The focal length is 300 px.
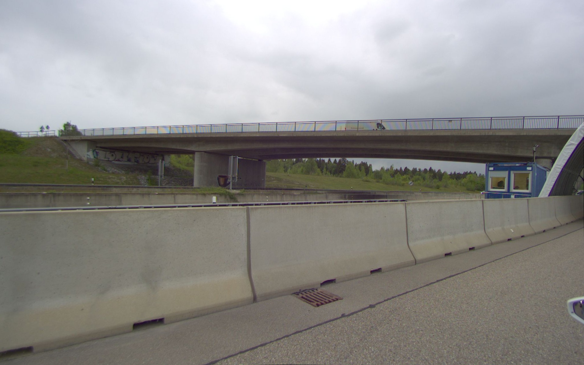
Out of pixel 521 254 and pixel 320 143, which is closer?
pixel 521 254

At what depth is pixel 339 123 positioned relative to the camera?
111ft

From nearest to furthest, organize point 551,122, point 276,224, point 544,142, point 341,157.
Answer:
point 276,224, point 551,122, point 544,142, point 341,157

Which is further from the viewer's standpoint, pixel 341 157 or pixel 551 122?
pixel 341 157

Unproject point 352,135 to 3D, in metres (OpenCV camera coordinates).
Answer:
(6.44, -5.24, 33.12)

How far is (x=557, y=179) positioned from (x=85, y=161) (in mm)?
61832

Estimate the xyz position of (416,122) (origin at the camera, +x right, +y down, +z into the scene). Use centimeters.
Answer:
(1260, -613, 3079)

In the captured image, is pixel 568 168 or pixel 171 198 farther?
pixel 171 198

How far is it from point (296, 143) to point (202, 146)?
48.8ft

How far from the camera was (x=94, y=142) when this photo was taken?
5321 centimetres

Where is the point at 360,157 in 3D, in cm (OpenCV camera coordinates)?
(1012, -398, 4562)

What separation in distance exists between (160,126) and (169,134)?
2050 millimetres

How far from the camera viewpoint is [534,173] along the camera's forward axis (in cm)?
1718

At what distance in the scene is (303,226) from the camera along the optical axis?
14.6 ft

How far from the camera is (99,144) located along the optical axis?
53.4m

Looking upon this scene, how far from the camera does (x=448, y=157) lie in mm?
40487

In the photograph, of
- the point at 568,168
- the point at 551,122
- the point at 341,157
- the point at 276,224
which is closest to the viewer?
the point at 276,224

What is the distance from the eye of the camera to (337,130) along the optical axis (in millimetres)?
33879

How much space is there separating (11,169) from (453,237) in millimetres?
47601

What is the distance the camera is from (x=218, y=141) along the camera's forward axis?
140 ft

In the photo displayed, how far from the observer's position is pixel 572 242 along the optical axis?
828cm

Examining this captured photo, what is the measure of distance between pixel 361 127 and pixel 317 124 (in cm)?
652

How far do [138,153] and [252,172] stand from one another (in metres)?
25.1
